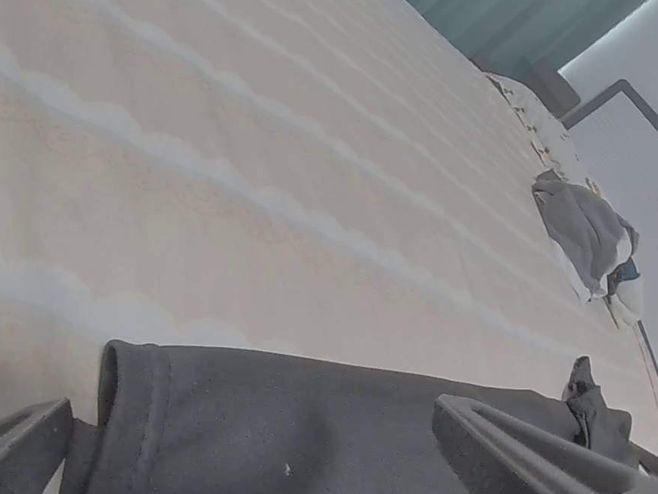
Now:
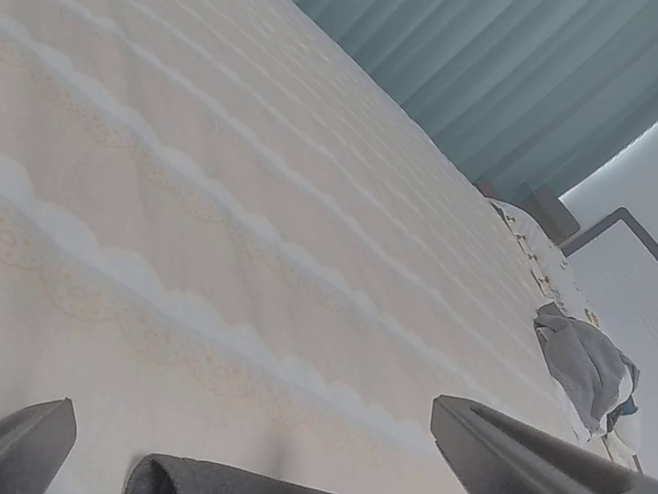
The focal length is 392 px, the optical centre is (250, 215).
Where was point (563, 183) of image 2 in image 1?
[561, 55]
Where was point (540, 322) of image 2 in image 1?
[538, 187]
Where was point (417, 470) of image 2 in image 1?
[402, 294]
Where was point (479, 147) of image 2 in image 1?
[474, 21]
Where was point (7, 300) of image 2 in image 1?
[7, 146]
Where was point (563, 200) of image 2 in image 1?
[562, 73]
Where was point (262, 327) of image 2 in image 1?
[238, 161]
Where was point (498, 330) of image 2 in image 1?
[490, 187]
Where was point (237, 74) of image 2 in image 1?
out of view
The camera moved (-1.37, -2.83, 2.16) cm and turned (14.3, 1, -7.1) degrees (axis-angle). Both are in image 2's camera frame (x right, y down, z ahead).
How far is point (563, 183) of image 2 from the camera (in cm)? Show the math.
In image 1: (561, 55)
Lens distortion: too large to triangulate
Depth ≈ 160.0 cm
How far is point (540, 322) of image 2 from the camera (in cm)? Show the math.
In image 1: (538, 187)
Lens distortion: too large to triangulate
Depth ≈ 64.6 cm
